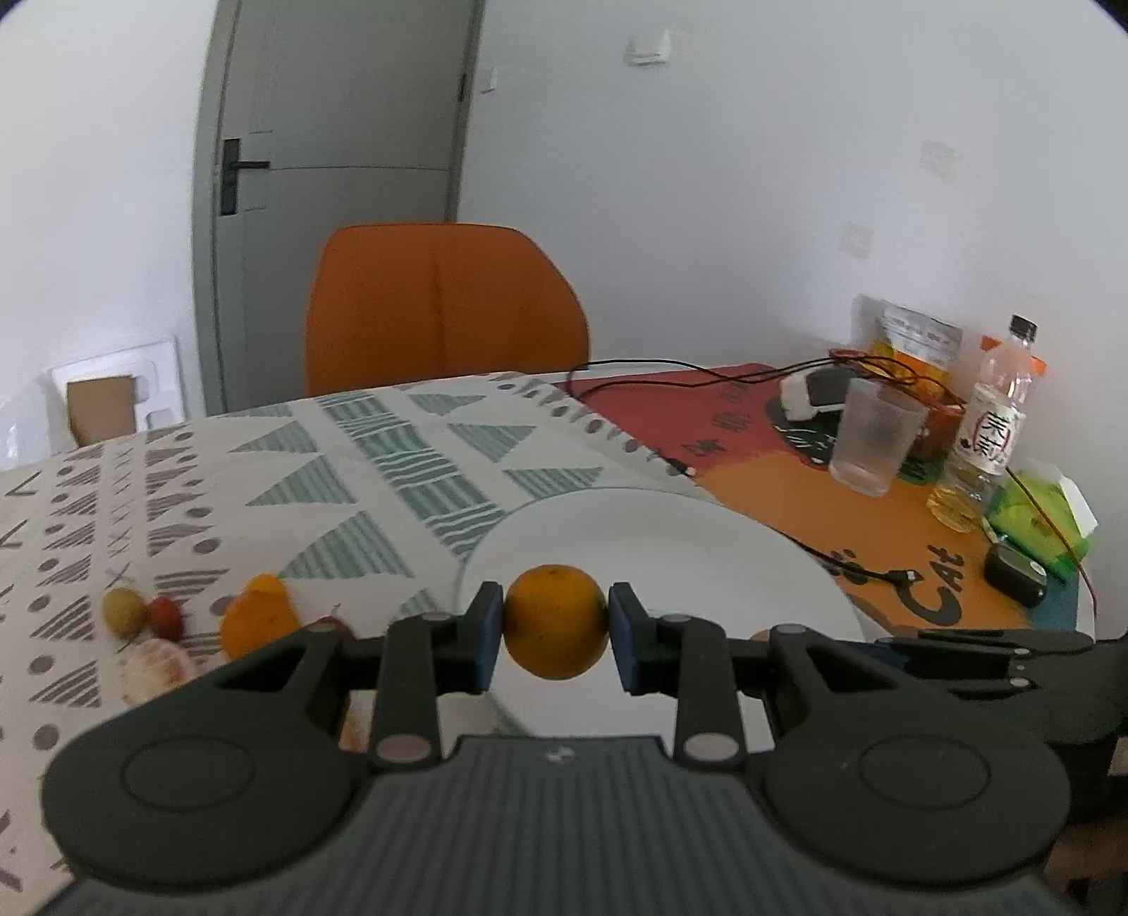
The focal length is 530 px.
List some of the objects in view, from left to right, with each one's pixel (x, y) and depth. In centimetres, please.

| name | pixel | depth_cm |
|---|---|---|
| small green fruit | [125, 614] | 19.6 |
| pink round fruit | [154, 668] | 17.6 |
| small red fruit | [166, 619] | 20.3 |
| orange chair | [393, 304] | 72.3 |
| white round plate | [678, 553] | 31.4 |
| clear plastic cup | [880, 423] | 43.3 |
| clear plastic bottle | [987, 436] | 38.1 |

